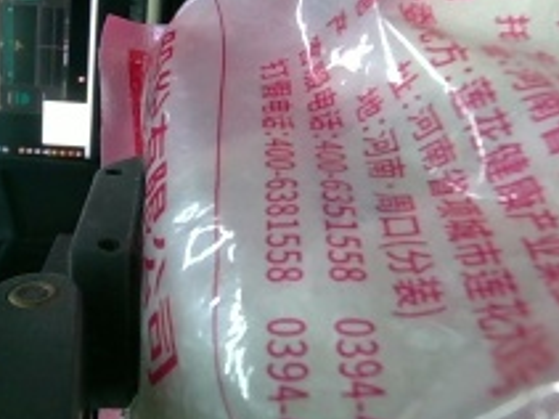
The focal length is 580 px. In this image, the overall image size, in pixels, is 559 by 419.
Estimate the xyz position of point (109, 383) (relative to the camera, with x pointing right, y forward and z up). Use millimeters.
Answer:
(-25, 82, -26)

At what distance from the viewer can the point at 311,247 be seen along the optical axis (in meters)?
0.082

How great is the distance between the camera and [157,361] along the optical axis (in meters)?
0.081

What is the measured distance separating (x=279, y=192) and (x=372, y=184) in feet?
0.048

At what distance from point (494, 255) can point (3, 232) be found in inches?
107.06

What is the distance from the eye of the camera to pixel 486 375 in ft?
0.242

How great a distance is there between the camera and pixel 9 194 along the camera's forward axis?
2.236m

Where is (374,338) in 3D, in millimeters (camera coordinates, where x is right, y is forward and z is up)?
(12, 76, -16)

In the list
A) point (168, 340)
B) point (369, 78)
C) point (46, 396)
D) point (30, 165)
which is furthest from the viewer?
point (30, 165)

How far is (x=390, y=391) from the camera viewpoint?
0.073 metres

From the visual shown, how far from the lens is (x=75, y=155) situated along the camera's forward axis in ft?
6.816

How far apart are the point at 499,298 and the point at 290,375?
1.14 inches

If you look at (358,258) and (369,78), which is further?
(369,78)

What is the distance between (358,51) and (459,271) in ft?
0.166

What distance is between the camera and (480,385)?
0.073m

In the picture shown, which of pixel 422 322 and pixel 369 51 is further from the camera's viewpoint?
pixel 369 51

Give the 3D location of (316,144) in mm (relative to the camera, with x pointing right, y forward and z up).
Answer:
(6, 97, 11)

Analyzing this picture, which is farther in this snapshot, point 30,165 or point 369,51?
point 30,165

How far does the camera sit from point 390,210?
0.088 metres

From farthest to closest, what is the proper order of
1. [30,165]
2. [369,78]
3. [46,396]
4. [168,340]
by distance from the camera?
[30,165] > [369,78] > [168,340] > [46,396]

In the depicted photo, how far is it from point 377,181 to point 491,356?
30 millimetres

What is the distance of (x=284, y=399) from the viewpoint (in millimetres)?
73
